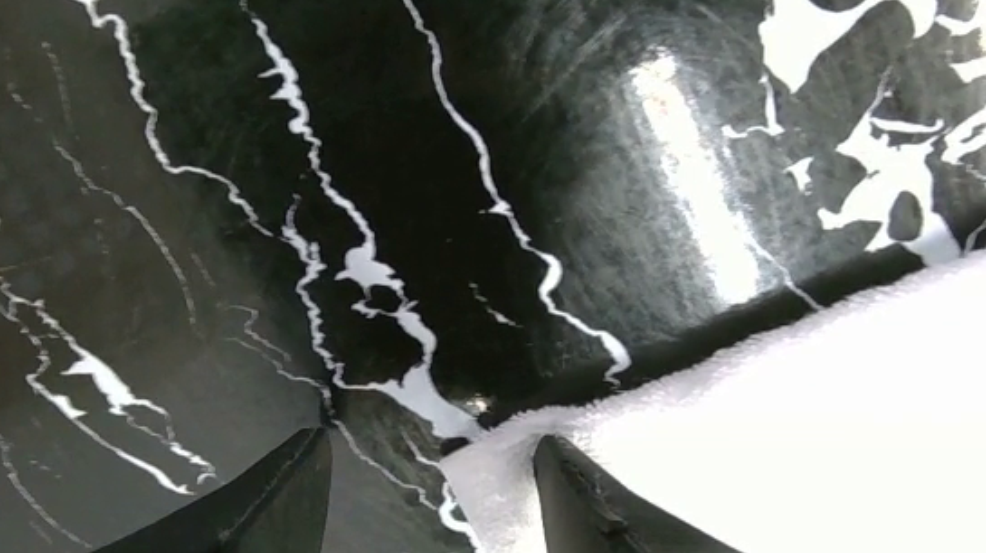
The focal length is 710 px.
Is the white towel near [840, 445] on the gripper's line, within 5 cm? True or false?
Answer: false
